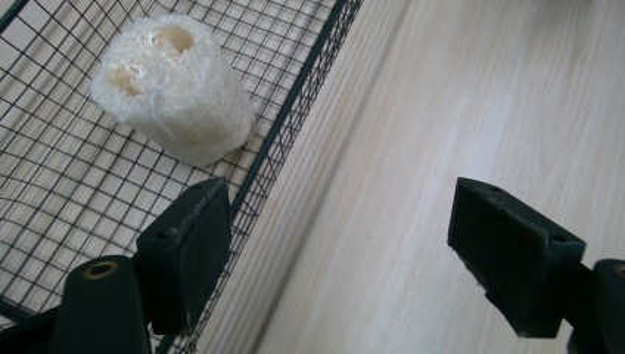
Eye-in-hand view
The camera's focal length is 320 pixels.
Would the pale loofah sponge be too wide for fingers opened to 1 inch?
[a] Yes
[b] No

[a] Yes

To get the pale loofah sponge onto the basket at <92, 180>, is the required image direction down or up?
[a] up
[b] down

[b] down

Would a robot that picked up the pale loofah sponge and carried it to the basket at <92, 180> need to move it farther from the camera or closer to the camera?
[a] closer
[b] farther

[b] farther

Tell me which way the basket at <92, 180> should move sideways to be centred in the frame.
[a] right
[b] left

[a] right

